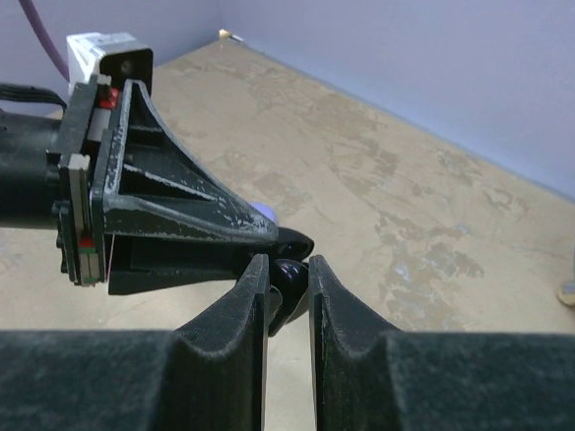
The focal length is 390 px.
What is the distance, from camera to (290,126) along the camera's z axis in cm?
57.0

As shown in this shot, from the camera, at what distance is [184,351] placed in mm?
41

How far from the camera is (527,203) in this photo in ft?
1.579

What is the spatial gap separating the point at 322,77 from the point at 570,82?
14.37 inches

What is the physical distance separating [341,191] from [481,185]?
0.619 feet

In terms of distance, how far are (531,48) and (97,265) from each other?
51.5cm

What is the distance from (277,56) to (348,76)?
6.19 inches

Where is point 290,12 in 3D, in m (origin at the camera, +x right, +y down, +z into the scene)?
(0.006, -0.344, 0.656)

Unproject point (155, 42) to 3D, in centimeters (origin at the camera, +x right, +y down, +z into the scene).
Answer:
(-23.7, -30.9, 69.6)

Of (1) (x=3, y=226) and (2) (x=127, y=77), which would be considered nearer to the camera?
(1) (x=3, y=226)

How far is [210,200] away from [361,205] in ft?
0.994

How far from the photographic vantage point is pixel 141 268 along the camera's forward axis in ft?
0.627

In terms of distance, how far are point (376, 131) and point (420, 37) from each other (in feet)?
0.455

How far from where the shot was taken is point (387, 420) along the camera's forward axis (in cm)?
4.0

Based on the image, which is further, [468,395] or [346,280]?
[346,280]

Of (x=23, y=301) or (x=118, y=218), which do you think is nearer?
(x=118, y=218)

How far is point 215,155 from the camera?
52.2 centimetres

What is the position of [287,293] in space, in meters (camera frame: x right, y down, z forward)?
(0.000, 0.032, 0.159)

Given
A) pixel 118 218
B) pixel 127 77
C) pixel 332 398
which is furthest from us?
pixel 127 77

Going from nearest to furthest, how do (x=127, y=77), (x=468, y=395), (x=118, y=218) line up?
(x=468, y=395), (x=118, y=218), (x=127, y=77)

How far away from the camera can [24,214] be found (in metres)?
0.178

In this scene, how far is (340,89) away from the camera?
66.0cm

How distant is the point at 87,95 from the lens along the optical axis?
0.194 m
